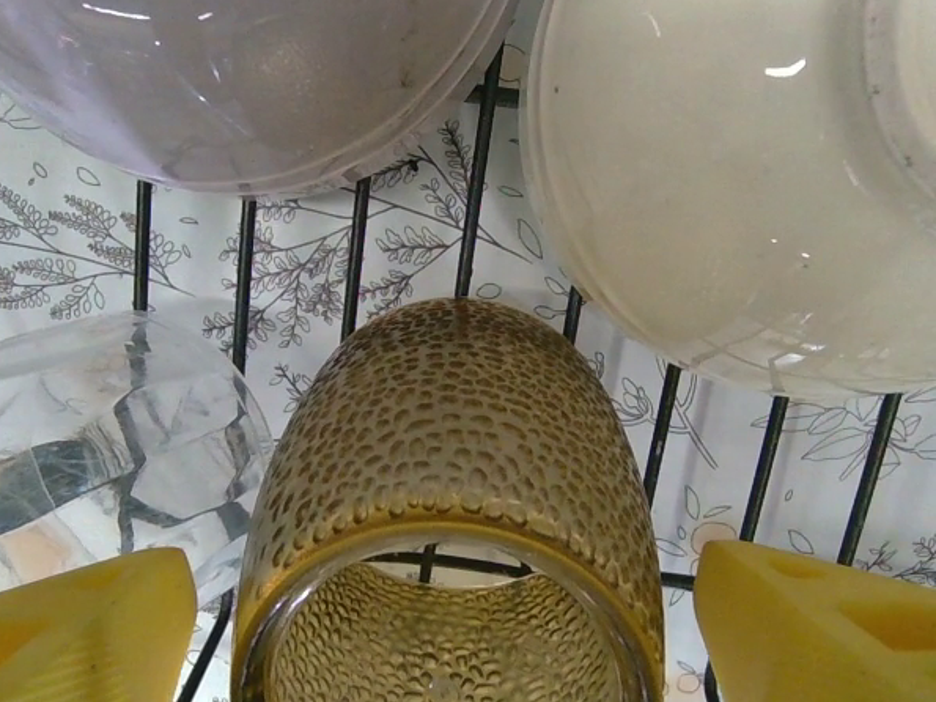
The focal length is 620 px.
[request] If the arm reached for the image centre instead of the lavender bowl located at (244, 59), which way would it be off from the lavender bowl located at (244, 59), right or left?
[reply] Right
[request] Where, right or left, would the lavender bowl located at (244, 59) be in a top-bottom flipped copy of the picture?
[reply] Left
